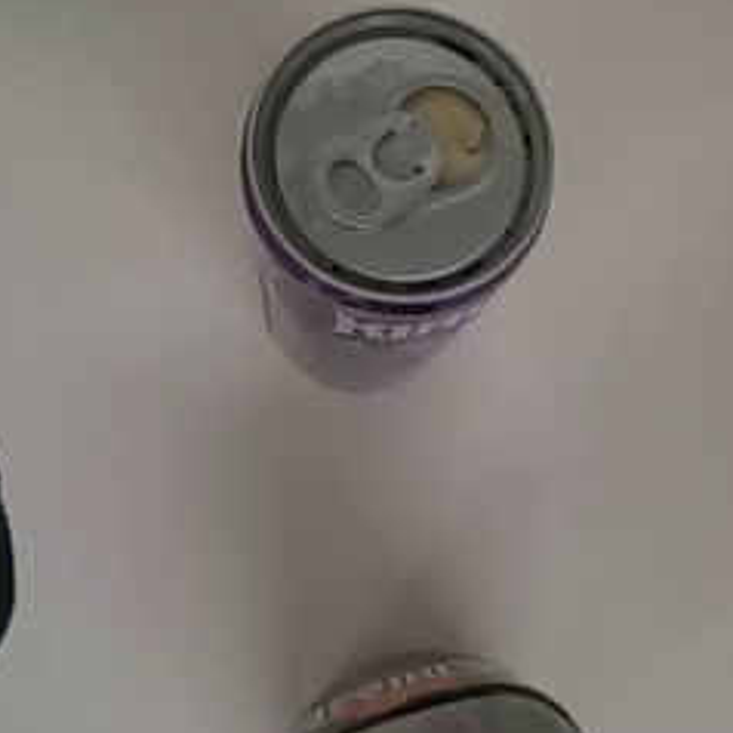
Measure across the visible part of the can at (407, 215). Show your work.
Actual size ≈ 5.4 cm
Opposite edges: (273, 80), (490, 298)
Size in pixels = √((490 - 273)² + (298 - 80)²) = 308 px
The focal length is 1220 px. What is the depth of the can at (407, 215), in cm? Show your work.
Distance from the camera = focal length · actual size / size in pixels = 1220 · 5.4 / 308 = 21.4 cm
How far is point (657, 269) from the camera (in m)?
0.38
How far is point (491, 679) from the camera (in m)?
0.25
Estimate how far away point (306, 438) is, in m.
0.35
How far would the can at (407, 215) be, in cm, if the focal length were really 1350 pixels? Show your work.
Distance from the camera = focal length · actual size / size in pixels = 1350 · 5.4 / 308 = 23.7 cm
